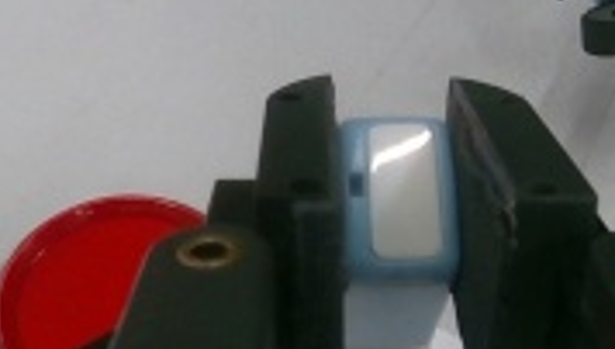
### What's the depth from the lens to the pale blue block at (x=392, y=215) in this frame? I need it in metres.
Around 0.101 metres

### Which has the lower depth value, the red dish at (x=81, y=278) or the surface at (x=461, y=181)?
The surface at (x=461, y=181)

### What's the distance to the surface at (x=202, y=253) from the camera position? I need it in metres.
Around 0.081 metres

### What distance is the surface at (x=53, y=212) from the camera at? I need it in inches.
Around 10.2 inches

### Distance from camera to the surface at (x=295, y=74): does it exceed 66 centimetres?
No

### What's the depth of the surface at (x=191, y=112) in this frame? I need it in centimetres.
Around 29.4 centimetres

